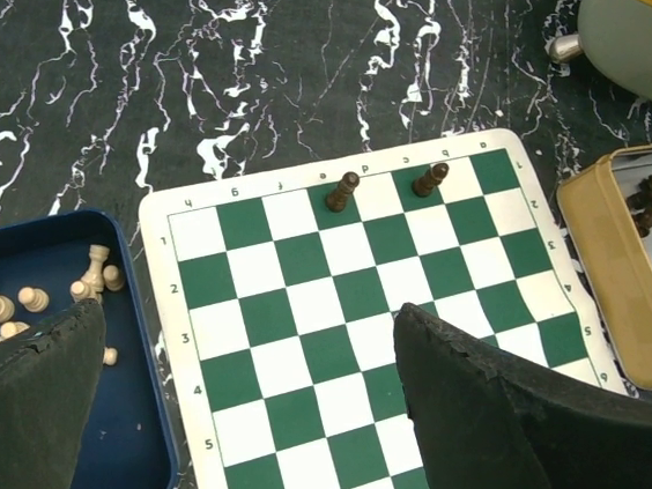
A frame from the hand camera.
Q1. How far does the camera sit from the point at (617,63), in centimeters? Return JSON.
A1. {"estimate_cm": 46}

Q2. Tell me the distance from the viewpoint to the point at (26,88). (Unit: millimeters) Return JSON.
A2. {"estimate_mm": 367}

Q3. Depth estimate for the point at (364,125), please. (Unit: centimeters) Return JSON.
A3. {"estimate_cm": 43}

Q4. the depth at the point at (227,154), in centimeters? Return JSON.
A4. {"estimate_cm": 39}

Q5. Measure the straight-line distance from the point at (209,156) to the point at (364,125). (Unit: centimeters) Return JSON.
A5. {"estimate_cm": 13}

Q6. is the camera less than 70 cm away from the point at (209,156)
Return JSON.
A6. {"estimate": true}

